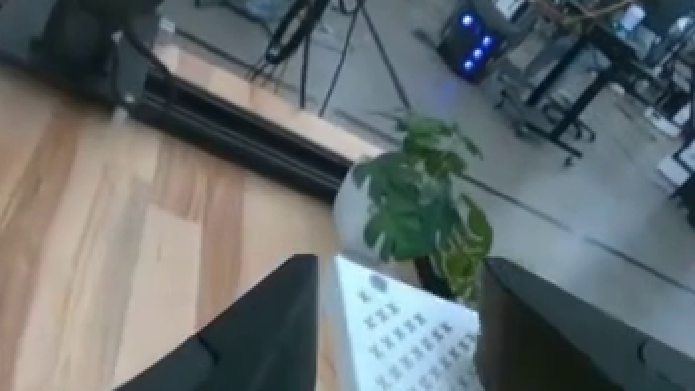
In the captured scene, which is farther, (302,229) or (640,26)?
(640,26)

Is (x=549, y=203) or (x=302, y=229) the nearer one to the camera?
(x=302, y=229)

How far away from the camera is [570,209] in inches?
153.48

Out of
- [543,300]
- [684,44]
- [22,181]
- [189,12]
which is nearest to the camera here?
[543,300]

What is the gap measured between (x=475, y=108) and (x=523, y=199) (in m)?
1.055

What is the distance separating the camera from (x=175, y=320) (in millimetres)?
412

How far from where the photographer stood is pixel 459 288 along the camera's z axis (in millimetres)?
565

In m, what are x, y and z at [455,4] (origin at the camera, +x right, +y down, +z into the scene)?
(0.831, -1.470, 4.941)

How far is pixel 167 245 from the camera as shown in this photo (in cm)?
45.8

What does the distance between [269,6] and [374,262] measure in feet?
9.699

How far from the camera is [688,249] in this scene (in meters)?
4.636

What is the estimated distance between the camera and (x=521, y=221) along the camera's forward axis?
11.008ft

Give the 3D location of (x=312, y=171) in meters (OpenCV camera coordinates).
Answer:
(-0.034, -0.024, 0.625)

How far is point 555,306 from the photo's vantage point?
0.280 feet

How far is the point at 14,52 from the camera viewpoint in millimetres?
485

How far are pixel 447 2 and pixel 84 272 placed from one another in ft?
16.060

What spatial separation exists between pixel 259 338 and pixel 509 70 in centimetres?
498.1

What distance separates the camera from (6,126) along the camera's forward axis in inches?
17.80

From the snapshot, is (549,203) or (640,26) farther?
(640,26)

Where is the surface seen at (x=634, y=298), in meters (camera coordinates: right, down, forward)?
(1.484, 0.531, 3.387)

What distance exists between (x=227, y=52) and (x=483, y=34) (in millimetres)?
2428

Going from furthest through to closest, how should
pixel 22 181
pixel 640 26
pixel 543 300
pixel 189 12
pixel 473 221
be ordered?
pixel 640 26 > pixel 189 12 > pixel 473 221 > pixel 22 181 > pixel 543 300

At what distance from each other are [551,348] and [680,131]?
5.737 meters
